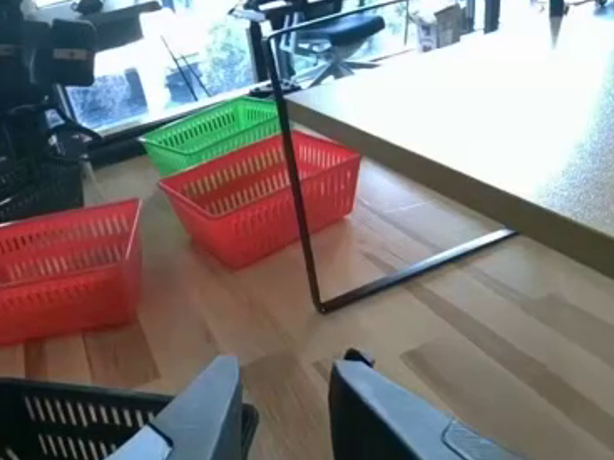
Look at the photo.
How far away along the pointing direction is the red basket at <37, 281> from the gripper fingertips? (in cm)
Roughly 26.6 cm

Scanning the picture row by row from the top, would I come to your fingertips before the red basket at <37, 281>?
No

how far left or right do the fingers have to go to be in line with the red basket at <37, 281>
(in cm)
15.2 cm left

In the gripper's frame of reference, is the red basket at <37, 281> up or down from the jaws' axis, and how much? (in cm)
7.8 cm down

